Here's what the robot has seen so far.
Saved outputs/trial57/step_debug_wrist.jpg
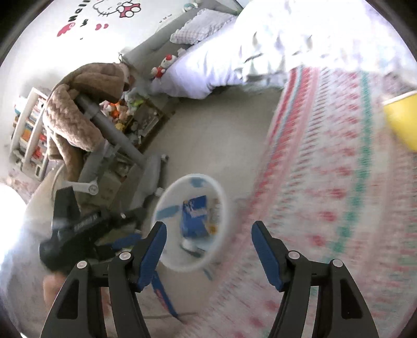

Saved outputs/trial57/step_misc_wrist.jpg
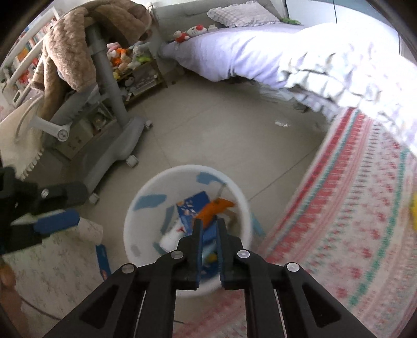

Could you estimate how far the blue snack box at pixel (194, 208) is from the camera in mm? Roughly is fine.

257

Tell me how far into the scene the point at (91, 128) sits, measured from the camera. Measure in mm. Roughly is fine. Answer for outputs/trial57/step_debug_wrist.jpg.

542

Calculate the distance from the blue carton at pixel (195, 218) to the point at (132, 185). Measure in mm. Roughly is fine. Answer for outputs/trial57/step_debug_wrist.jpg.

827

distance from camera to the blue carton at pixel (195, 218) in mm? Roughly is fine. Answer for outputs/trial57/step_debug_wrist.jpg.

321

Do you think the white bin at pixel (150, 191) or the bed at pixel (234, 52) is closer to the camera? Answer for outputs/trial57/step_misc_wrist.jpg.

white bin

